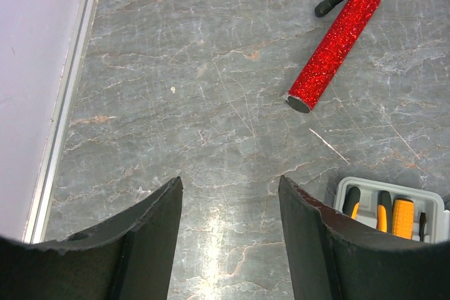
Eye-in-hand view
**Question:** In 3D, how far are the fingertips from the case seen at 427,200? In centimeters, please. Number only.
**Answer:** 29.0

